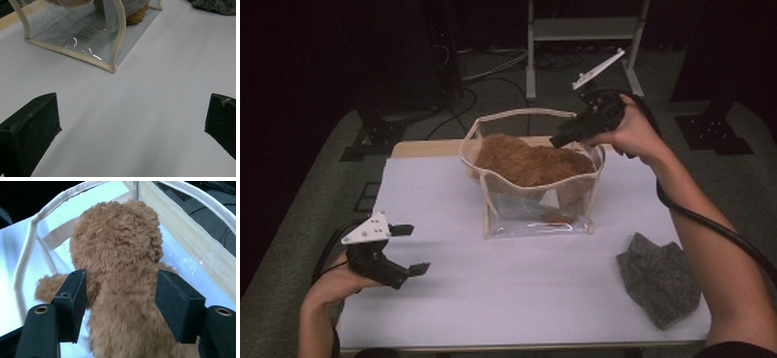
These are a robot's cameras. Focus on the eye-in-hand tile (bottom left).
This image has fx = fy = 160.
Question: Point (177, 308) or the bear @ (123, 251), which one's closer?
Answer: Point (177, 308).

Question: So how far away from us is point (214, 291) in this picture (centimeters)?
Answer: 32.7 centimeters.

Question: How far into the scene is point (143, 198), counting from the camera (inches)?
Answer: 19.0 inches.

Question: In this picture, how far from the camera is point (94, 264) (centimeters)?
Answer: 19.1 centimeters.

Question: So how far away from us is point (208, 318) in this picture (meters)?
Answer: 0.068 meters.

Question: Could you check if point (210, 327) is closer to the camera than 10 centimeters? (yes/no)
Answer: Yes.

